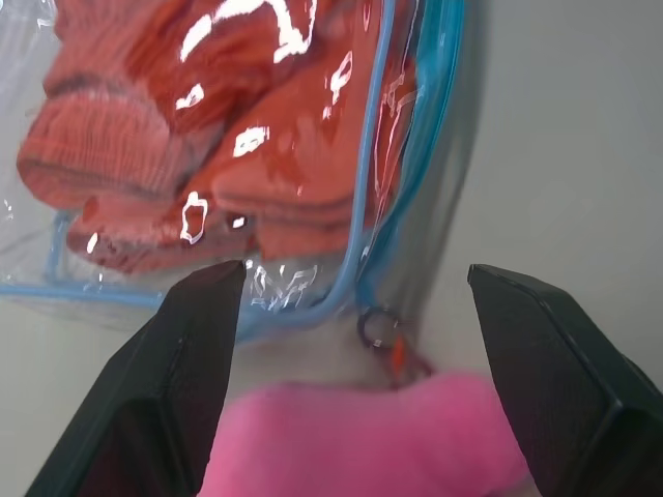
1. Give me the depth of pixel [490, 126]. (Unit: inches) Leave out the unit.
5.0
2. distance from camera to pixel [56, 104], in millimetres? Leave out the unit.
160
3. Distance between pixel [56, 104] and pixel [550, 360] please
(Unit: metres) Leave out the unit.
0.189
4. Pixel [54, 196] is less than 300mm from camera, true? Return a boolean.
True
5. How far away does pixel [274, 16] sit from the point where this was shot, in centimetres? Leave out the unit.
14.2
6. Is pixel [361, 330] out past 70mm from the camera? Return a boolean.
True
